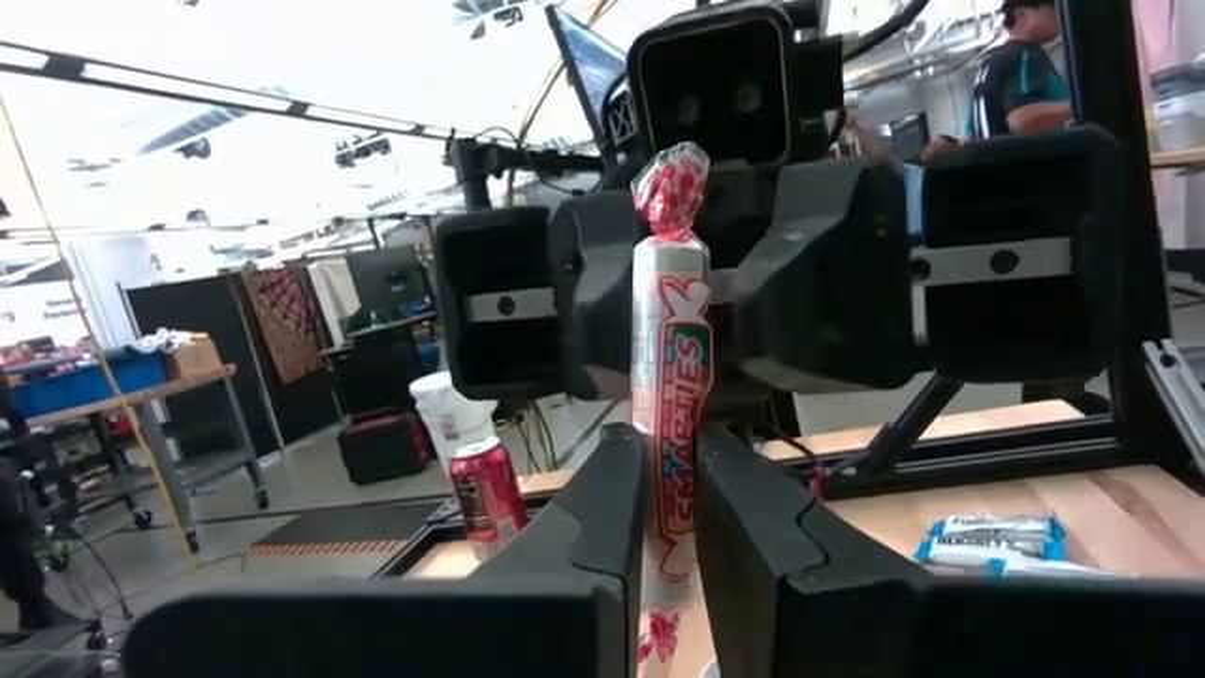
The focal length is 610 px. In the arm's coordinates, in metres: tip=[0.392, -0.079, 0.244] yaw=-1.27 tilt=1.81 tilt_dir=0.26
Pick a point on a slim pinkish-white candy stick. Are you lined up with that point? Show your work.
Slim pinkish-white candy stick: pixel (671, 358)
Spot straight below the gripper: (664, 450)
Error right in the picture ~ 0.004 m
Error up in the picture ~ -0.003 m
Picture right, in the arm's axes = (cos(yaw), sin(yaw)) = (cos(-1.27), sin(-1.27)) = (0.296, -0.955)
Picture up, in the arm's axes = (-sin(yaw), cos(yaw)) = (0.955, 0.296)
Move = error right * picture right + error up * picture up = 0.004 * (0.296, -0.955) + (-0.003) * (0.955, 0.296) = (-0.002, -0.005) m
Target = tip + move = (0.392, -0.079) + (-0.002, -0.005) = (0.390, -0.084) m
Distance to move = sqrt((-0.002)**2 + (-0.005)**2) = 0.005 m
Lined up (within 0.02 m)? 0.005 < 0.02, so yes
